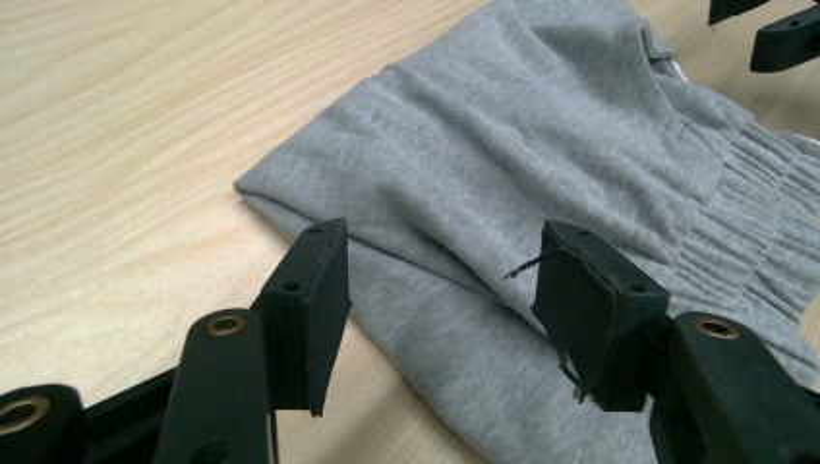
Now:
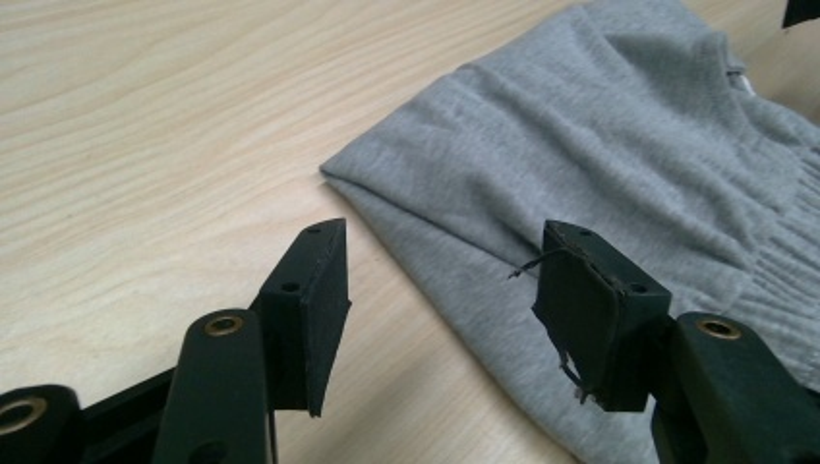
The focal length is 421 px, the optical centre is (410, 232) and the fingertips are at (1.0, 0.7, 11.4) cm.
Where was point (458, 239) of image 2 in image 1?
[378, 251]
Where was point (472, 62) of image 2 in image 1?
[394, 63]
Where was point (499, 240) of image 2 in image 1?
[420, 250]
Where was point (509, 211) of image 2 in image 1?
[425, 219]
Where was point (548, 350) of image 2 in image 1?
[475, 362]
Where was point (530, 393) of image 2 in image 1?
[455, 409]
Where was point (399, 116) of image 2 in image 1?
[315, 125]
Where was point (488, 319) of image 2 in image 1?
[410, 334]
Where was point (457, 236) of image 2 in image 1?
[376, 248]
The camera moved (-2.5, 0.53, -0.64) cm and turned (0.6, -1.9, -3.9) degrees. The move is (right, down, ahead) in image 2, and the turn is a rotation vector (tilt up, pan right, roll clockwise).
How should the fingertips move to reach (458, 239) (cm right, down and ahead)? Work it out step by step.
In image 1: (378, 251)
Lens distortion: small
Without the rotation = (378, 251) rotated by (-0.6, 1.9, 3.9) degrees = (391, 254)
Disparity in x = 391 - 458 = -67 px
Pixels from centre = 391 - 410 = -19 px
Depth = (focal length * move right - pixels from centre * move ahead) / disparity = (421 * (-2.5) - (-19) * (-0.64)) / (-67) = (-1052.5 - 12.16) / (-67) = -1064.66 / (-67) = 15.9 cm
Right of the camera = (x - centre x) * depth / focal length = (458 - 410) * 15.9 / 421 = 1.8 cm
Down from the camera = (y - centre y) * depth / focal length = (239 - 232) * 15.9 / 421 = 0.3 cm
From the fingertips = (right, down, depth) - fingertips = (1.8, 0.3, 15.9) - (1.0, 0.7, 11.4) = (0.8, -0.4, 4.5) cm
Between the fingers? no
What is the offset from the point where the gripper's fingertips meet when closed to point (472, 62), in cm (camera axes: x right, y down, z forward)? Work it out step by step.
In image 1: (394, 63)
Lens distortion: small
Without the rotation = (394, 63) rotated by (-0.6, 1.9, 3.9) degrees = (419, 68)
Disparity in x = 419 - 472 = -53 px
Pixels from centre = 419 - 410 = 9 px
Depth = (focal length * move right - pixels from centre * move ahead) / disparity = (421 * (-2.5) - 9 * (-0.64)) / (-53) = (-1052.5 - (-5.76)) / (-53) = -1046.74 / (-53) = 19.7 cm
Right of the camera = (x - centre x) * depth / focal length = (472 - 410) * 19.7 / 421 = 2.9 cm
Down from the camera = (y - centre y) * depth / focal length = (62 - 232) * 19.7 / 421 = -8.0 cm
From the fingertips = (right, down, depth) - fingertips = (2.9, -8.0, 19.7) - (1.0, 0.7, 11.4) = (1.9, -8.7, 8.3) cm
Between the fingers? no
